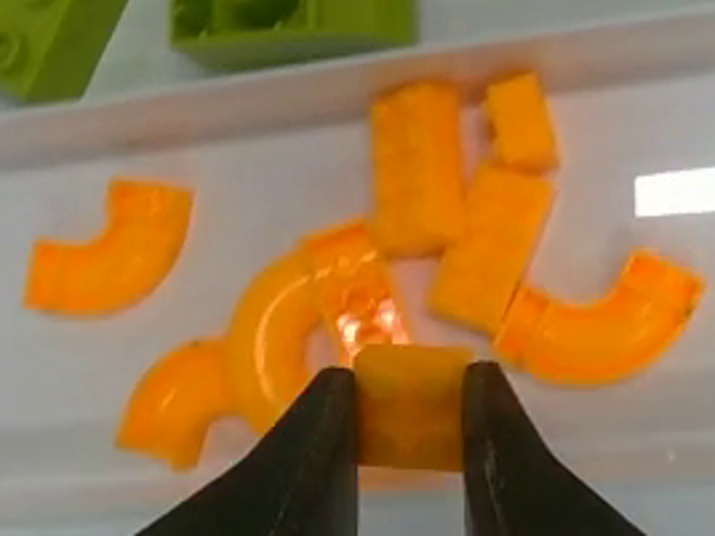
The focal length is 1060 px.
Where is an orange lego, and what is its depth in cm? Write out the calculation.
Position in the image: (409, 401)
Endpoints: (412, 345), (412, 470)
Size in pixels = 470 - 345 = 125 px
True size ≈ 1.7 cm
Depth = focal length × true size / size in pixels = 1060 × 1.7 / 125 = 14.4 cm
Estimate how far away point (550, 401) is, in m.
0.213
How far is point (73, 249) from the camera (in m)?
0.231
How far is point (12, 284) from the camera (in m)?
0.243
